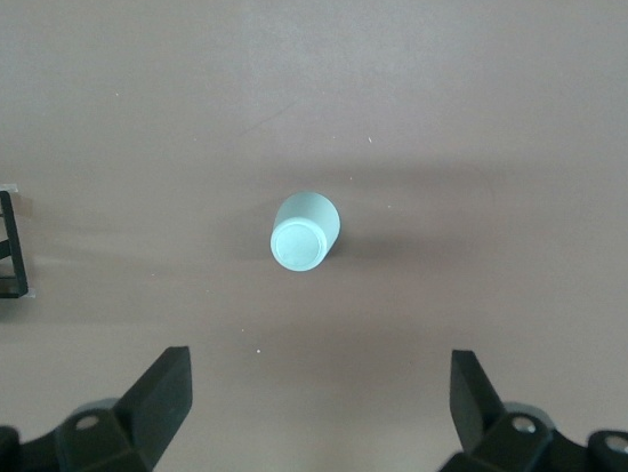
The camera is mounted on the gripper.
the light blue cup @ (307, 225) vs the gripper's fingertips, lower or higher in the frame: higher
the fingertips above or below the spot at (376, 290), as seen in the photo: below
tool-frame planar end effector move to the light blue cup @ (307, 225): 3 cm to the left, 0 cm up
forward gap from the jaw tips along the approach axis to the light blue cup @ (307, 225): 27 cm
